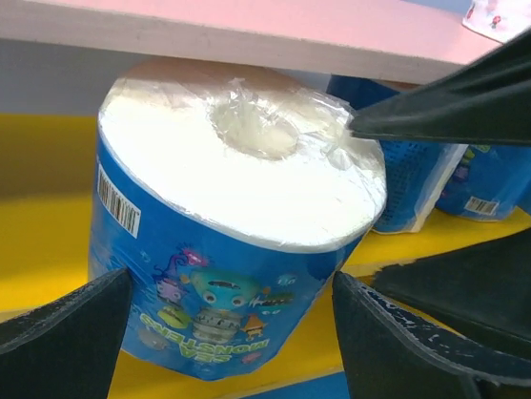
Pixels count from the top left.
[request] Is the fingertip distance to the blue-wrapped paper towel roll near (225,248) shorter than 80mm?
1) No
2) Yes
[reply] 2
